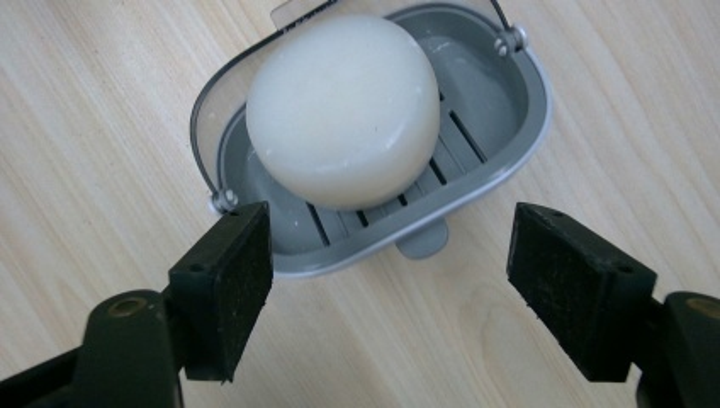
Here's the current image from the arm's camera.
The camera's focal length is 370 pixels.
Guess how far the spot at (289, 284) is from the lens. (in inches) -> approximately 7.6 inches
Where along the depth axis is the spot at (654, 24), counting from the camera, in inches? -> approximately 7.0 inches
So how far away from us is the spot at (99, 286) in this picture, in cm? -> approximately 19.9 centimetres
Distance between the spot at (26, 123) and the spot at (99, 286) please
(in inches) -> approximately 3.7 inches
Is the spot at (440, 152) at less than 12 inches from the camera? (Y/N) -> Y
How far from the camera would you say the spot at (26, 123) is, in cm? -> approximately 19.5 centimetres
